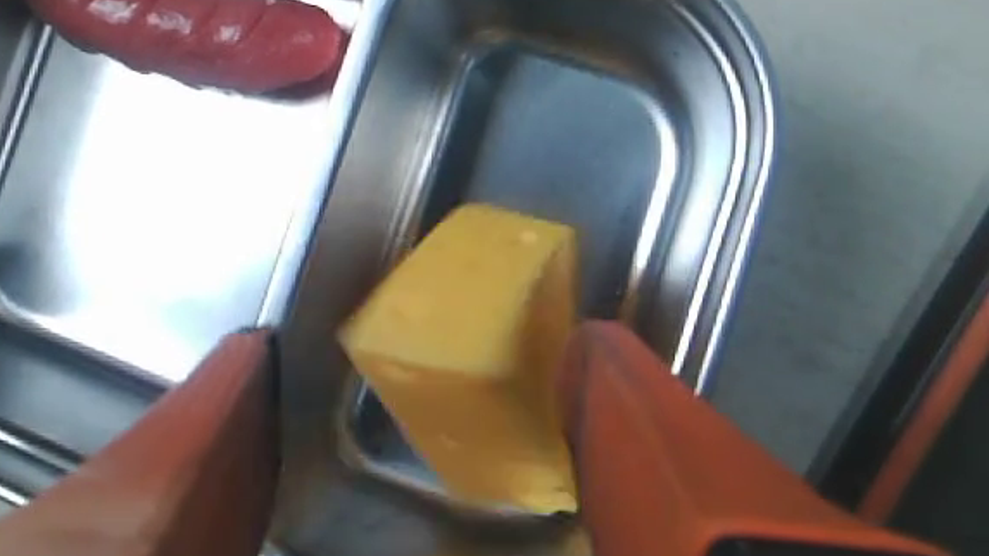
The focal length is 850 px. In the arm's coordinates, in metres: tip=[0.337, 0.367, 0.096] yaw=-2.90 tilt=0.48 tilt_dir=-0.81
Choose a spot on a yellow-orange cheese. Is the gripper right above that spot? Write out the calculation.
Yellow-orange cheese: pixel (458, 341)
Where the gripper would land: (473, 347)
Offset right in the picture ≈ -0.003 m
Offset up in the picture ≈ 0.001 m
Picture right, in the arm's axes = (cos(yaw), sin(yaw)) = (cos(-2.90), sin(-2.90)) = (-0.971, -0.239)
Picture up, in the arm's axes = (-sin(yaw), cos(yaw)) = (0.239, -0.971)
Move = offset right × picture right + offset up × picture up = -0.003 × (-0.971, -0.239) + 0.001 × (0.239, -0.971) = (0.003, 0.000) m
Target = tip + move = (0.337, 0.367) + (0.003, 0.000) = (0.340, 0.367) m
Distance to move = √(0.003² + 0.000²) = 0.003 m
Lined up (within 0.02 m)? 0.003 < 0.02, so yes
